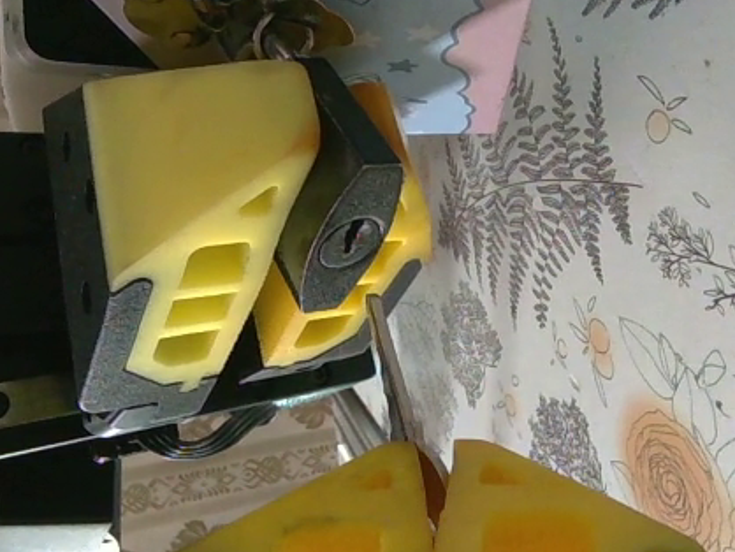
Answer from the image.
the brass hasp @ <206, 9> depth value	11 centimeters.
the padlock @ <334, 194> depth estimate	10 centimeters.
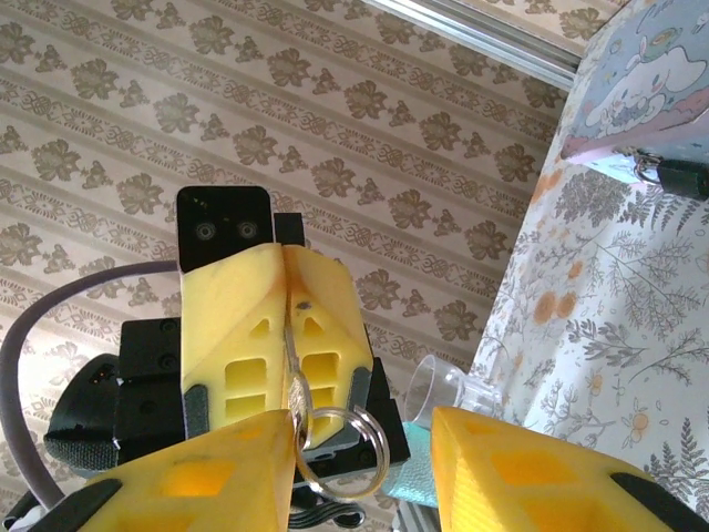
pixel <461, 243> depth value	71 centimeters.
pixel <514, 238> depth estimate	72 centimeters.
